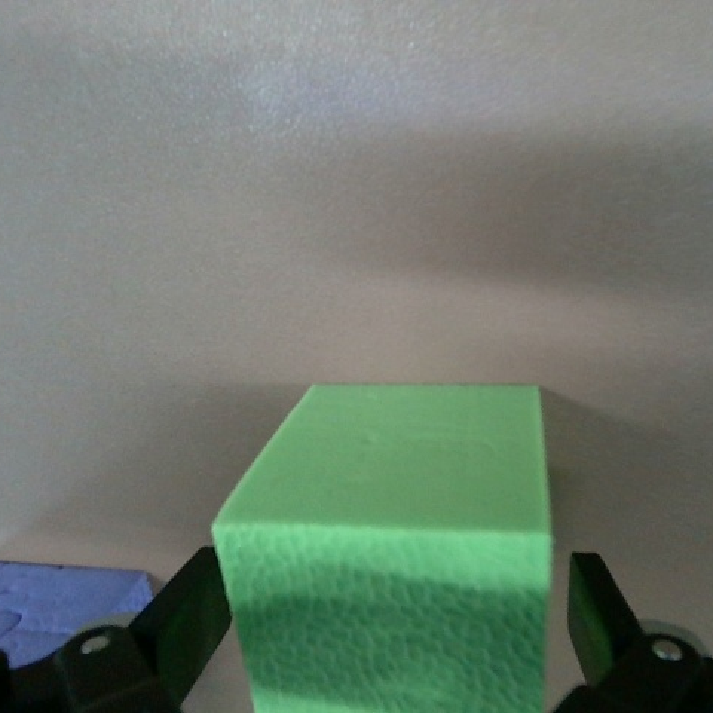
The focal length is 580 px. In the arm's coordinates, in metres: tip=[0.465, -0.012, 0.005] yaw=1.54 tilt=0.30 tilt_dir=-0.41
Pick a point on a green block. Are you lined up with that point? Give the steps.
Green block: pixel (397, 551)
Where the gripper would land: (406, 554)
Gap right in the image ≈ 0.009 m
Gap up in the image ≈ 0.051 m
Image right, in the arm's axes = (cos(yaw), sin(yaw)) = (cos(1.54), sin(1.54)) = (0.031, 1.000)
Image up, in the arm's axes = (-sin(yaw), cos(yaw)) = (-1.000, 0.031)
Move = gap right * image right + gap up * image up = 0.009 * (0.031, 1.000) + 0.051 * (-1.000, 0.031) = (-0.051, 0.011) m
Target = tip + move = (0.465, -0.012) + (-0.051, 0.011) = (0.414, -0.001) m
Distance to move = sqrt((-0.051)^2 + 0.011^2) = 0.052 m
Lined up (within 0.02 m)? 0.052 >= 0.02, so no
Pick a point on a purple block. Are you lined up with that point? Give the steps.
Purple block: pixel (46, 609)
Where the gripper would land: (406, 554)
Gap right in the image ≈ -0.112 m
Gap up in the image ≈ -0.015 m
Image right, in the arm's axes = (cos(yaw), sin(yaw)) = (cos(1.54), sin(1.54)) = (0.031, 1.000)
Image up, in the arm's axes = (-sin(yaw), cos(yaw)) = (-1.000, 0.031)
Move = gap right * image right + gap up * image up = -0.112 * (0.031, 1.000) + (-0.015) * (-1.000, 0.031) = (0.012, -0.112) m
Target = tip + move = (0.465, -0.012) + (0.012, -0.112) = (0.477, -0.124) m
Distance to move = sqrt(0.012^2 + (-0.112)^2) = 0.113 m
Lined up (within 0.02 m)? 0.113 >= 0.02, so no
